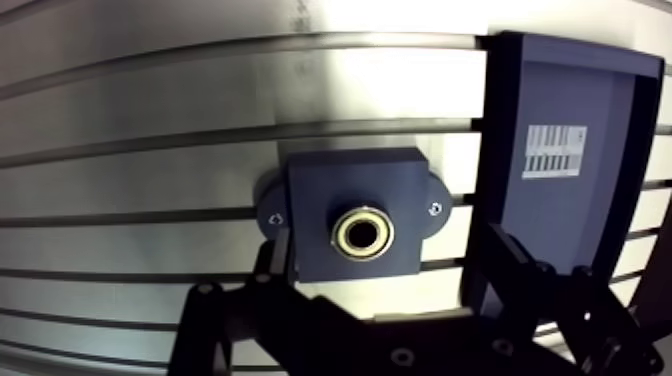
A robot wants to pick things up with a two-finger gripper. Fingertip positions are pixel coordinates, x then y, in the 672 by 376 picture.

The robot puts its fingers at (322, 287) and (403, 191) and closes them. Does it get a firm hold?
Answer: No

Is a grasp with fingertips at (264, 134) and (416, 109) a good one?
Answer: No

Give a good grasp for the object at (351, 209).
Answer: [[289, 225], [429, 201]]

